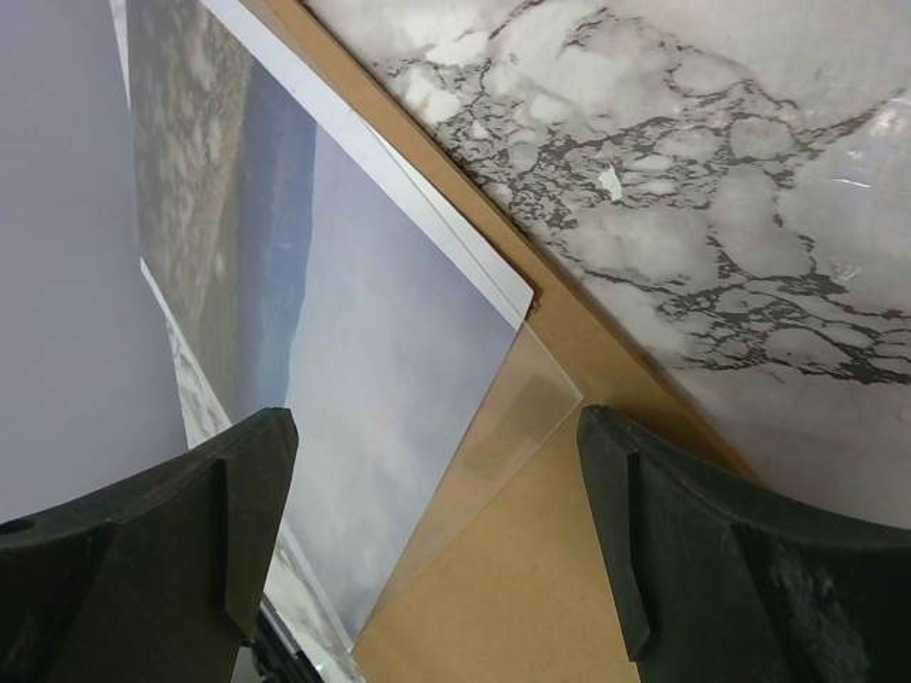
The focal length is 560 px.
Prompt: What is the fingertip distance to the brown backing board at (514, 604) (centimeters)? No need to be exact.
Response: 10 cm

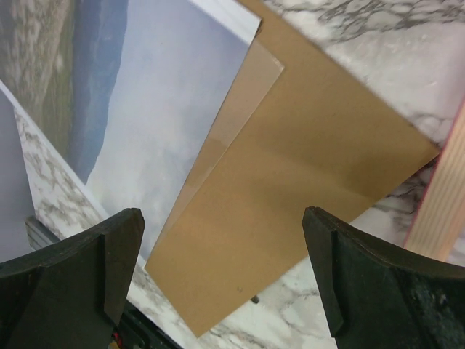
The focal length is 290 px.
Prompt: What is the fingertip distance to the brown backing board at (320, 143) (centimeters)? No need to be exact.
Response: 7 cm

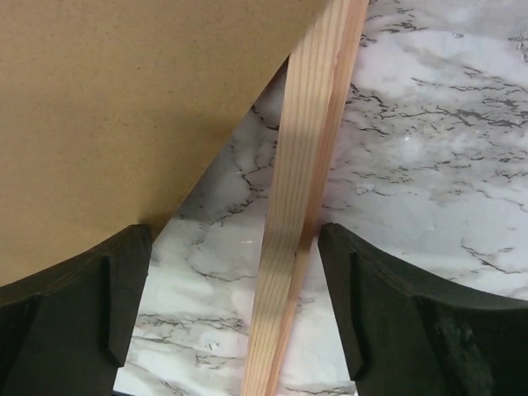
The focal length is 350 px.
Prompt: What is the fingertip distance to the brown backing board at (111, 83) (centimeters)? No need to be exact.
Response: 8 cm

